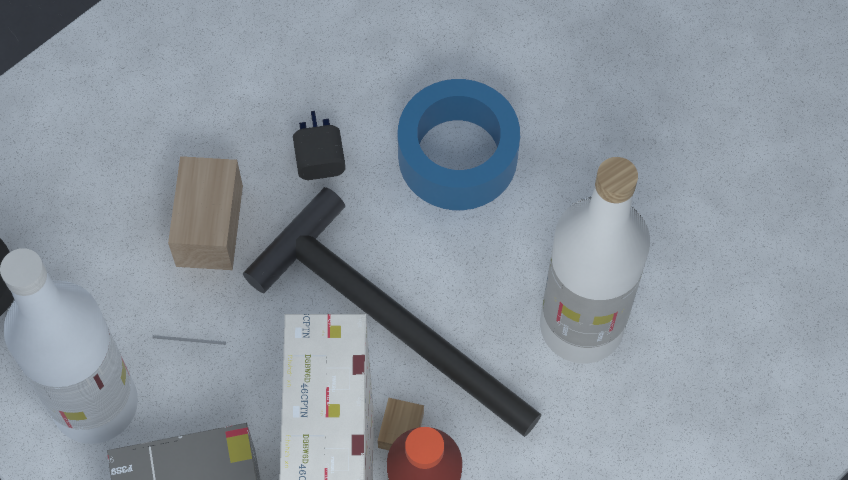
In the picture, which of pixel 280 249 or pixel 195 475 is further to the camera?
pixel 280 249

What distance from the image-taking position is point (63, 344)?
129.9 centimetres

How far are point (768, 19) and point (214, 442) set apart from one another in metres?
0.683

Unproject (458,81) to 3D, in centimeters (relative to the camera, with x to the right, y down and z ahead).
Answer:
(3.2, -14.6, 157.6)

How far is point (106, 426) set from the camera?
57.31 inches

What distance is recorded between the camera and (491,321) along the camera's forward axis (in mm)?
1531

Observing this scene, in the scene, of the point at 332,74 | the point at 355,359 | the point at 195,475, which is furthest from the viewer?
the point at 332,74

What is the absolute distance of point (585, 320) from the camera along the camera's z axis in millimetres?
1421

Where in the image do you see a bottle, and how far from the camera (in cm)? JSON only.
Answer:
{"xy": [66, 352], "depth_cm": 130.5}

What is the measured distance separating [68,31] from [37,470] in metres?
0.438

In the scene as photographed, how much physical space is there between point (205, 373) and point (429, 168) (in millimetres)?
271

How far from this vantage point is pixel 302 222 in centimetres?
154.1

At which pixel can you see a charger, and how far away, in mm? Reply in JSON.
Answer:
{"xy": [318, 150], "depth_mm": 1562}

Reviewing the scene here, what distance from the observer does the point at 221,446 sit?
1400mm

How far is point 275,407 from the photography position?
4.915ft

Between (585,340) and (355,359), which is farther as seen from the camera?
(585,340)

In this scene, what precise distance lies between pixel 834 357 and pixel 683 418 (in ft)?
0.488

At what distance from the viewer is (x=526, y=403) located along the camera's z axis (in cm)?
147.9

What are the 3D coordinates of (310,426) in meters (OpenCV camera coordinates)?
(-0.083, 0.136, 1.250)
